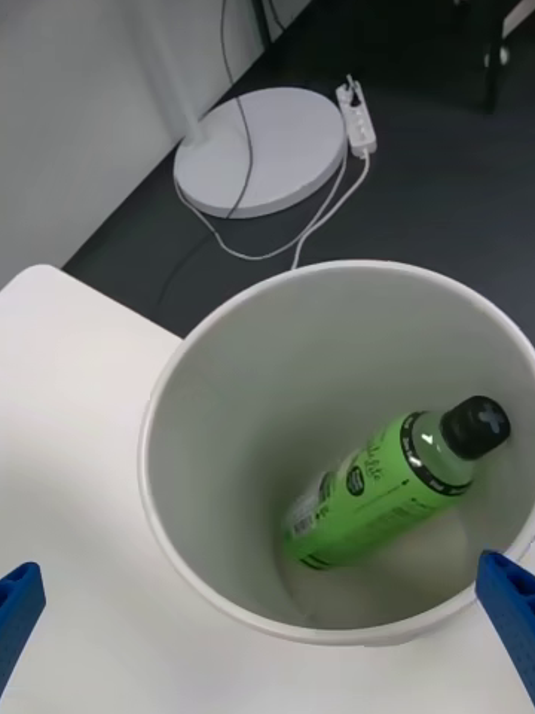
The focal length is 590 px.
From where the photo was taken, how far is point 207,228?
1.80 m

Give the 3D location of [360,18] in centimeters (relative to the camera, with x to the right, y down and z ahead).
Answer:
(34.4, -124.9, 225.4)

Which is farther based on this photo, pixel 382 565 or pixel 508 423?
pixel 382 565

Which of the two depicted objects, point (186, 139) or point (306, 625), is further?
point (186, 139)

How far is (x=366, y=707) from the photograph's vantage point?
1.332 ft

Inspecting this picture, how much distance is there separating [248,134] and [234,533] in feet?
5.77

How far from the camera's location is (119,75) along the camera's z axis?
176.2cm

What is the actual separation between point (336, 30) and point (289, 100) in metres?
0.48

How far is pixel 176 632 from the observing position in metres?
0.47

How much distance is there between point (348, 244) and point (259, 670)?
4.368 ft

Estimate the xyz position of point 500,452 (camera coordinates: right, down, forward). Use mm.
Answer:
(133, 55, 329)

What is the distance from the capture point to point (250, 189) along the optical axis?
1.79 m

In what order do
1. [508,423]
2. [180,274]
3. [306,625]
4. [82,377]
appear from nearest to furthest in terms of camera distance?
[508,423] < [306,625] < [82,377] < [180,274]

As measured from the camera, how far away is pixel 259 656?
1.453ft

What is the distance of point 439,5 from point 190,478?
7.725 ft

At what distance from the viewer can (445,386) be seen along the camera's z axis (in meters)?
0.37

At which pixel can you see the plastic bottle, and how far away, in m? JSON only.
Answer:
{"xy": [390, 487], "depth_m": 0.338}

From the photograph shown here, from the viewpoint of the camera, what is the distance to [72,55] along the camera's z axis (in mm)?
1623
